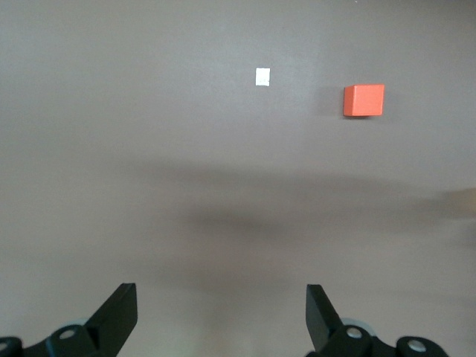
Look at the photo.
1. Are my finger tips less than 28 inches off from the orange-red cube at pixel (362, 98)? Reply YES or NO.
YES
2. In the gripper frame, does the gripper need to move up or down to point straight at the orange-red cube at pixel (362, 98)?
up
